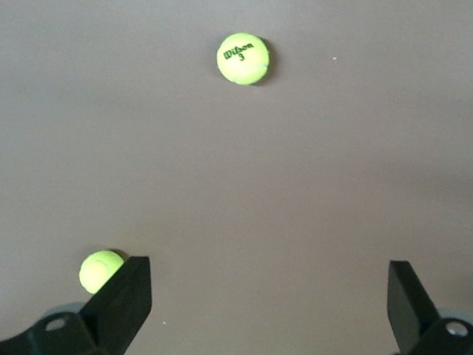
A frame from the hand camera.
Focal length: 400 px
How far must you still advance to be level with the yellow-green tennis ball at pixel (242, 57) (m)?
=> 0.368 metres
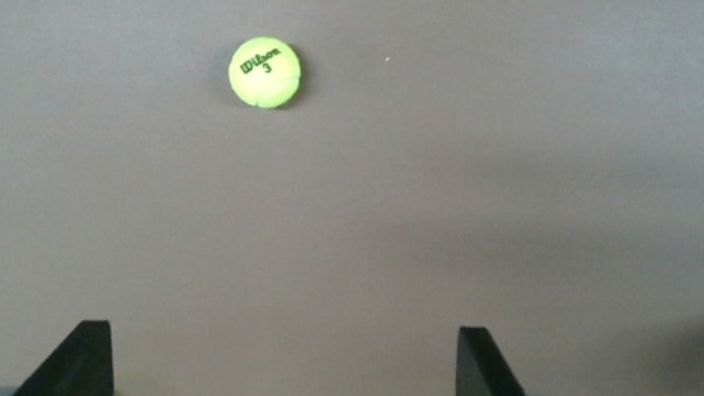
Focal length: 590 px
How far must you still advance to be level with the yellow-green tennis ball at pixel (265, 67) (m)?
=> 0.392 metres
